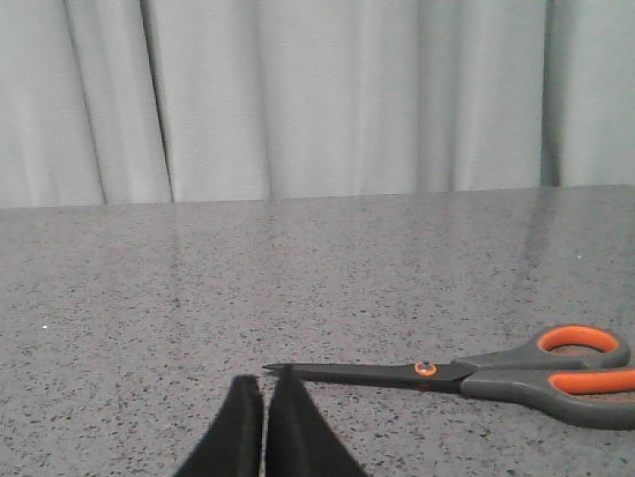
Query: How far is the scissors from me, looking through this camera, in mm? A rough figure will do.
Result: ~273 mm
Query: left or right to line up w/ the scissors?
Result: Right
